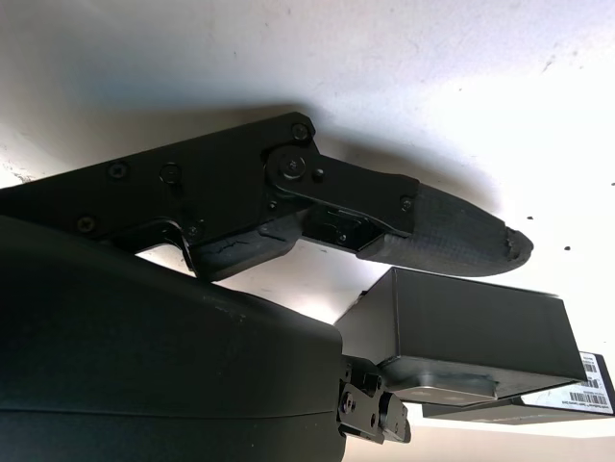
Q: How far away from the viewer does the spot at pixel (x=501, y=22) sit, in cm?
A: Looks like 6.8 cm.
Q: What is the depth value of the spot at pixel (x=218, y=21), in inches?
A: That's 2.9 in.
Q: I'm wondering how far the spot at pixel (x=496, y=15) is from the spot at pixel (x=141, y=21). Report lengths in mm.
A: Best guess: 69 mm.
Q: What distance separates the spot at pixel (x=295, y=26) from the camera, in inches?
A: It's about 2.9 in away.
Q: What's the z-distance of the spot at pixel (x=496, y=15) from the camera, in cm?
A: Depth: 6.7 cm.
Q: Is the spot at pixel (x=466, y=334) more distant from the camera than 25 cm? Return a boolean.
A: false
